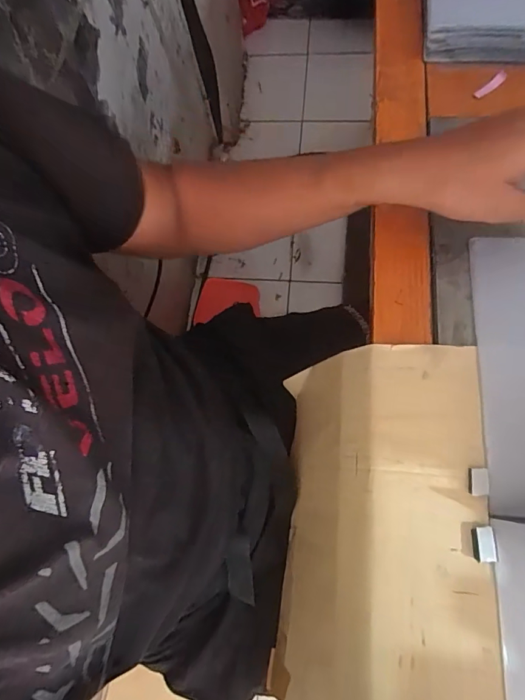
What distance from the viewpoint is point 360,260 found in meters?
1.264

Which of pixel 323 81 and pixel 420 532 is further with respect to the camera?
pixel 323 81

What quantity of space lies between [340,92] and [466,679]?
1.826 meters

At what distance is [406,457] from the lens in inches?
12.71

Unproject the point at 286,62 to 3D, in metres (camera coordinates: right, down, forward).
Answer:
(0.092, -1.094, 1.567)

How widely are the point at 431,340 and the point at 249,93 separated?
1450 millimetres

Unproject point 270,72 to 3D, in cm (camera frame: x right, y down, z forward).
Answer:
(3.0, -109.0, 161.7)

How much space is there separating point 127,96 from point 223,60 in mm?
578

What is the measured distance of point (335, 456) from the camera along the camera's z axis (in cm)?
36.5

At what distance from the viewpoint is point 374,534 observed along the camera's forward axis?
313 mm

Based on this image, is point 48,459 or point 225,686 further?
point 225,686

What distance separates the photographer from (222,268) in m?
1.315

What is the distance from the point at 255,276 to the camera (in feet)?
4.231

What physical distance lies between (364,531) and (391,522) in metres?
0.022

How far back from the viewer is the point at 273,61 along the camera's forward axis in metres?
1.579

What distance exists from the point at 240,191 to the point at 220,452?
0.794ft

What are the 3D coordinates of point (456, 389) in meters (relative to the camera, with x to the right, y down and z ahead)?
(0.157, 0.032, 0.335)

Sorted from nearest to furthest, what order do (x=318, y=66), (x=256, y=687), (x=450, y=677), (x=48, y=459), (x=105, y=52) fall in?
(x=48, y=459)
(x=450, y=677)
(x=256, y=687)
(x=105, y=52)
(x=318, y=66)

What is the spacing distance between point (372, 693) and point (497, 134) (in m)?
0.398

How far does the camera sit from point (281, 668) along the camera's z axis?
15.97 inches

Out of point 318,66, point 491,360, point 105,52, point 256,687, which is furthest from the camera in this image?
point 318,66

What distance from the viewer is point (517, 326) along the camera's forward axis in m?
0.360

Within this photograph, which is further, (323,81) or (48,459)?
(323,81)
